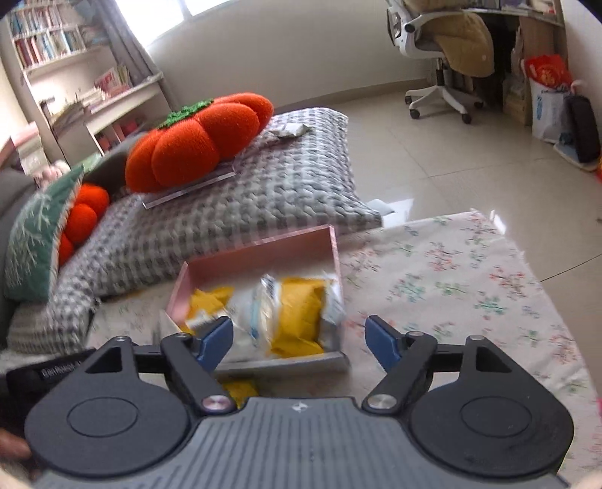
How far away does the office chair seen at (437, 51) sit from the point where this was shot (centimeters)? 103.5
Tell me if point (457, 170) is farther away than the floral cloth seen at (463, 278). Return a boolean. True
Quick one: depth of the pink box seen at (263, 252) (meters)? 0.420
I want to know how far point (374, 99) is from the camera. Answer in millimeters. 1864
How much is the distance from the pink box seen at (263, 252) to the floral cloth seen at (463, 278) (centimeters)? 28.8
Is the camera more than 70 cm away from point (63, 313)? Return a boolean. False
